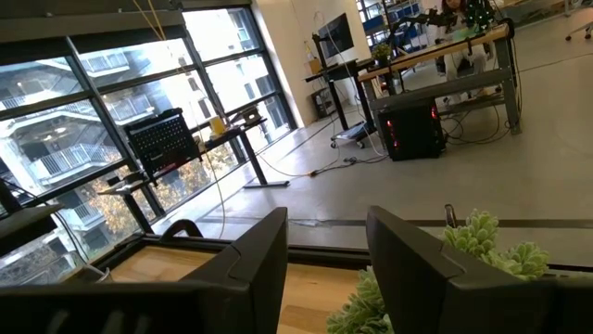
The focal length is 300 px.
**Question:** I'd like the distance from the camera to point column 76, row 83. Tell me briefly.
**Answer:** Roughly 11.3 feet from the viewpoint.

**Question:** Tell me how far into the scene point column 51, row 51 sits, measured from the camera. Answer in a sentence.
**Answer:** It's roughly 10.7 feet from the lens.

**Question:** Depth comparison between point column 578, row 50 and point column 72, row 43: which is farther? Tell me briefly.
**Answer:** Point column 578, row 50, by depth.

**Question:** Is point column 232, row 268 out past 0.3 feet from the camera? Return a boolean.
**Answer:** false

**Question:** For the log: distance between point column 72, row 43 and point column 523, row 224? Tell me briefly.
**Answer:** About 15.0 feet.

**Question:** What distance separates point column 330, row 38 from the camera? Tell me briefly.
**Answer:** 11.9 feet or so.

**Question:** Say the depth of point column 523, row 224. Answer in a sentence.
**Answer:** I'd say 5.4 feet.

